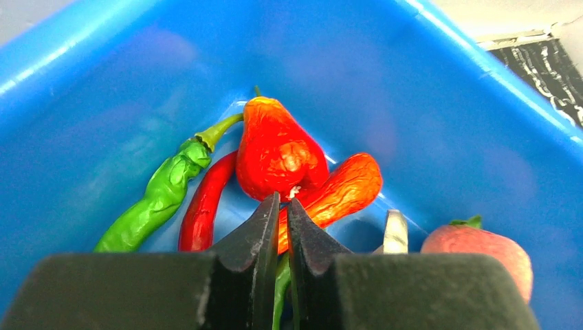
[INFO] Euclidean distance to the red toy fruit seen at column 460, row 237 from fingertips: 13.2 centimetres
